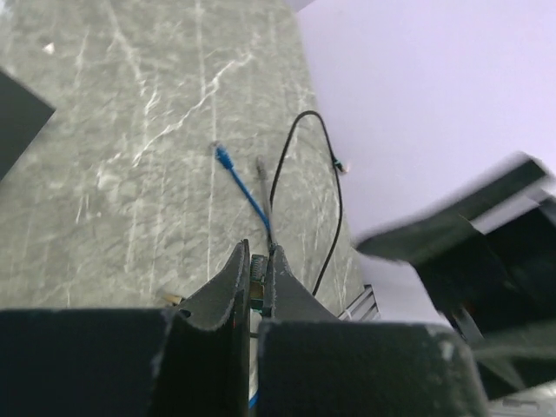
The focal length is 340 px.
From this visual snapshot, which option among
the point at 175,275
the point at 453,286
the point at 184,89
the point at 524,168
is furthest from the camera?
the point at 184,89

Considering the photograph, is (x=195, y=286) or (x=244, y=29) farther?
(x=244, y=29)

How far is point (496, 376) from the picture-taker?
17.6cm

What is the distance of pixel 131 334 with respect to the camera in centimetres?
3.2

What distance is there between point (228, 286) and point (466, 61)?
2.506 ft

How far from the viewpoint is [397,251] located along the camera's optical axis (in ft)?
0.67

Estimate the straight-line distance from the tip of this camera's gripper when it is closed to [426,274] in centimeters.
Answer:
13.6

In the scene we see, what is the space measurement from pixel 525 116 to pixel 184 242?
2.138 ft

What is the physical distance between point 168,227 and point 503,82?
2.178 feet

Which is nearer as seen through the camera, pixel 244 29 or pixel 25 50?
pixel 25 50

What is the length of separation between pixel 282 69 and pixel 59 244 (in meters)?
0.56

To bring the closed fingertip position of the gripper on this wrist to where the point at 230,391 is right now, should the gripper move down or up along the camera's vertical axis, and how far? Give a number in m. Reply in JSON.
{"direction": "down", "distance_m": 0.017}

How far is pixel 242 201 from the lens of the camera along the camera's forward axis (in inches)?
19.51

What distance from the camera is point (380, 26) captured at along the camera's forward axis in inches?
29.49

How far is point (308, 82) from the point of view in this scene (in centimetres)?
80.2

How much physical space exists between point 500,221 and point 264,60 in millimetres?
554

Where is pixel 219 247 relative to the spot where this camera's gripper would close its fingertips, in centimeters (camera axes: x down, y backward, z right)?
(2.9, -28.6, -6.7)

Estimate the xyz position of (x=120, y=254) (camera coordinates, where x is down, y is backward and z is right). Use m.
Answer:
(0.042, -0.322, -0.149)

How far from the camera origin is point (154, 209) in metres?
0.37

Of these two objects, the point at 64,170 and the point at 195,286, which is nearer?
the point at 64,170

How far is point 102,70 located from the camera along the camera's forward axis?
35.0 cm

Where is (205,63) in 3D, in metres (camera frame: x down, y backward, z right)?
(-0.214, -0.494, -0.104)

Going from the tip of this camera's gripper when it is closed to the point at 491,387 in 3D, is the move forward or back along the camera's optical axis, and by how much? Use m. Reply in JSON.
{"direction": "forward", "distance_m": 0.033}

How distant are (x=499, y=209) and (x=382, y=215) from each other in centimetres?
60.6

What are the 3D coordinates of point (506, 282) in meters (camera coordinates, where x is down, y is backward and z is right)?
(0.043, -0.202, 0.137)

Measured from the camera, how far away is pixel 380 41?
752 millimetres

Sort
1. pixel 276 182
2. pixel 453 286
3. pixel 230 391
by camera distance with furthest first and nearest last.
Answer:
pixel 276 182, pixel 453 286, pixel 230 391
